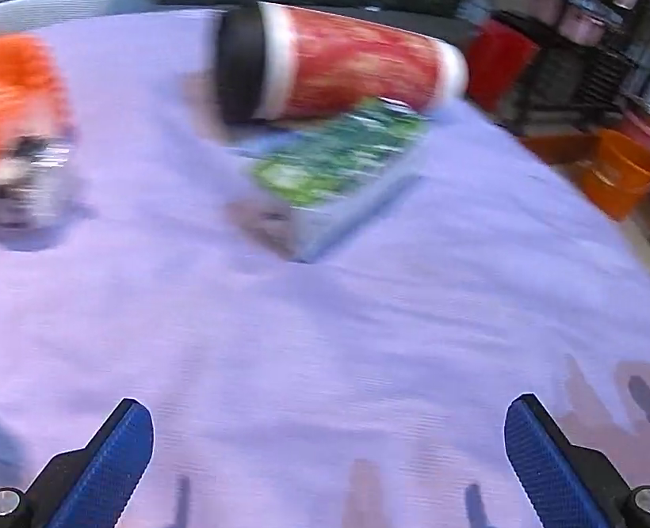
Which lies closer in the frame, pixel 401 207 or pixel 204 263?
pixel 204 263

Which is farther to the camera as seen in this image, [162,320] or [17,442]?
[162,320]

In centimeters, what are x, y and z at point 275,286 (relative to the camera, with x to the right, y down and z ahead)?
(-2.3, 1.1, 22.7)

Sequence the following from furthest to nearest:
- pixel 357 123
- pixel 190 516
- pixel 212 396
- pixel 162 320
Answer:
pixel 357 123 → pixel 162 320 → pixel 212 396 → pixel 190 516

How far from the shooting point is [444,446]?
17.3 centimetres

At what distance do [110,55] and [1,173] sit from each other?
0.203 m

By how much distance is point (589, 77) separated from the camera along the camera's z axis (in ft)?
5.901

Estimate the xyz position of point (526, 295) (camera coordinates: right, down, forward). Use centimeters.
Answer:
(11.0, 1.7, 24.9)

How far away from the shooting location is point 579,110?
1818mm

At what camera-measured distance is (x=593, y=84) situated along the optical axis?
1.822m

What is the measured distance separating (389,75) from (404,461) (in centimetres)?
25.4

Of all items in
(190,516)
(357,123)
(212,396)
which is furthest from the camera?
(357,123)

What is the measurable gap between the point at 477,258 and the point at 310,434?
0.151 metres

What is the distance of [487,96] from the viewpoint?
1703 mm

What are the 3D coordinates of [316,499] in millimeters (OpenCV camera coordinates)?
(-3, 79, 151)

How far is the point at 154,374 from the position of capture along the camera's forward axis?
0.180 m

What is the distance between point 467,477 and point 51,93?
0.971 feet

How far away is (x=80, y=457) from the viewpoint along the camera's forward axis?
8.2 centimetres

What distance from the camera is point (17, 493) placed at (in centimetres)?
6.7

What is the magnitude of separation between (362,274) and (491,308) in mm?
68

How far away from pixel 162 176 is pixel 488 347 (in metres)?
0.209

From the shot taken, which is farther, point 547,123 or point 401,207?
point 547,123

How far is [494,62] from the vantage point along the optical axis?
165.5cm
